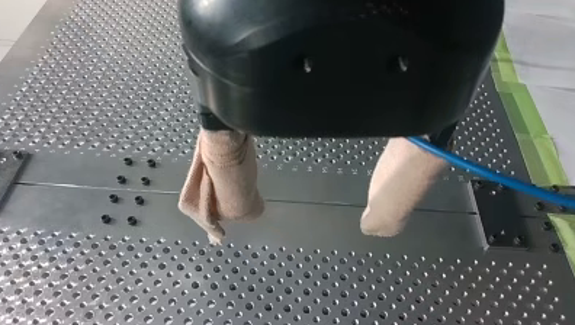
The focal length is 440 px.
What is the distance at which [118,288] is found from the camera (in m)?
0.473

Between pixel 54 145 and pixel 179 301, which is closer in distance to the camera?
pixel 179 301

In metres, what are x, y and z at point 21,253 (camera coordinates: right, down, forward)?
(-0.299, 0.102, 0.496)

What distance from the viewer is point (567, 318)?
1.539ft

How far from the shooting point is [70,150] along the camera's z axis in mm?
602

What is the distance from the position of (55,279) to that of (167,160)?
7.78 inches

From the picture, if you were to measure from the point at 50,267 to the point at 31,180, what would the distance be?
0.138 metres

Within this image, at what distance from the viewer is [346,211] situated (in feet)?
1.818

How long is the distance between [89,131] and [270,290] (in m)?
0.350

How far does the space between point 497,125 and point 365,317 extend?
38.1cm

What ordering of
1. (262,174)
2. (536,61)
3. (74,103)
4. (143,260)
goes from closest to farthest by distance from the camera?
(143,260) → (262,174) → (74,103) → (536,61)

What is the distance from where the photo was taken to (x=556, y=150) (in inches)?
25.21

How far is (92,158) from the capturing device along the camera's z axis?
0.594 metres

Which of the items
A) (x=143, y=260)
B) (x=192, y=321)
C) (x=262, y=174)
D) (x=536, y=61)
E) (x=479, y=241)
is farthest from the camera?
(x=536, y=61)

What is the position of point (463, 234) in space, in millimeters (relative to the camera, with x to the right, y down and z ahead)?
(216, 88, 537)

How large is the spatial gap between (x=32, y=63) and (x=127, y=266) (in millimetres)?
429

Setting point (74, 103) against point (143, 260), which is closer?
point (143, 260)

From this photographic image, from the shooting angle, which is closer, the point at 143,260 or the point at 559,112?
the point at 143,260

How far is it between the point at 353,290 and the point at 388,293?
0.038m

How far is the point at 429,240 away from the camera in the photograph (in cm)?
53.0

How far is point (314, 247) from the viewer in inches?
20.32

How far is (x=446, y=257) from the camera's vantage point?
51.4 cm

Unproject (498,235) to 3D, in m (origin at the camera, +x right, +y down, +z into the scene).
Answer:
(0.256, 0.089, 0.532)
